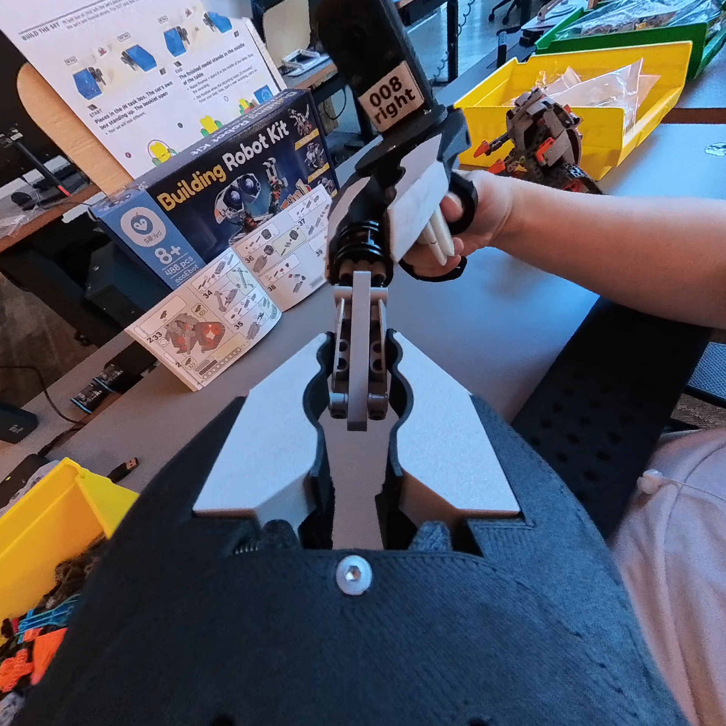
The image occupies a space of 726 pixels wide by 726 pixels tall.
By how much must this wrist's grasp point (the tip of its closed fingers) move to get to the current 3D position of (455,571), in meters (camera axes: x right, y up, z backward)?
(0.016, -0.049, 0.102)

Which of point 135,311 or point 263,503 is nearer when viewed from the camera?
point 263,503

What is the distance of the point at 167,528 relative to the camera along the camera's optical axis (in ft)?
0.20

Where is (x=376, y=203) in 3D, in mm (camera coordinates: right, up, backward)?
(9, 108, -206)

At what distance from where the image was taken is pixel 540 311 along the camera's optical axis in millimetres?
382

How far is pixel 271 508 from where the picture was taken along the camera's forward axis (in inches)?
2.56

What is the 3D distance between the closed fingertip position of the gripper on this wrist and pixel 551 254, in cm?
22.6

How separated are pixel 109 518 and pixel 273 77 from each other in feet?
2.14

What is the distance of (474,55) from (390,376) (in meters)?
4.45

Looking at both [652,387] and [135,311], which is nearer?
[652,387]

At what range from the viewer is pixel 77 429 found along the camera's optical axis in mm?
487

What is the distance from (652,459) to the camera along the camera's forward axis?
0.26 metres

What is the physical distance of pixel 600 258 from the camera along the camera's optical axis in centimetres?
26.6

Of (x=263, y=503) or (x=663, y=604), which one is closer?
(x=263, y=503)

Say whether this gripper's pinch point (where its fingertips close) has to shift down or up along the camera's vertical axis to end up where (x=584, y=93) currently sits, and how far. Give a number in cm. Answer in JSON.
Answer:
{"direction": "up", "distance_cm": 41.9}

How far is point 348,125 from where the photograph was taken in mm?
2817

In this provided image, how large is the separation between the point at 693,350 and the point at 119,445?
27.38 inches

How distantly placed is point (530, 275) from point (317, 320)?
0.31m

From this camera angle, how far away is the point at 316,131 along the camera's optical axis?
450 mm

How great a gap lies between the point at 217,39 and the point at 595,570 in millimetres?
689

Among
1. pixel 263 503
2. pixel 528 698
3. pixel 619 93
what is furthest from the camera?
pixel 619 93

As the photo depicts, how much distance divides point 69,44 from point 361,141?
271.8 centimetres

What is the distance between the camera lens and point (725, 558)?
0.19 m

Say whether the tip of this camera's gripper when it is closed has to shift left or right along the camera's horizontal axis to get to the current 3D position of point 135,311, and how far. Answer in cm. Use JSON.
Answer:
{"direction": "left", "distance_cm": 108.4}

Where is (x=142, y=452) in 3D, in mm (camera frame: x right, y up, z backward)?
(-306, -125, -423)

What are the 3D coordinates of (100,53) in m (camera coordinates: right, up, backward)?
(-0.328, 0.386, -0.380)

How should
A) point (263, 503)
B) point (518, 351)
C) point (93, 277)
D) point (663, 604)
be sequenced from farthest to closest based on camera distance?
point (93, 277) → point (518, 351) → point (663, 604) → point (263, 503)
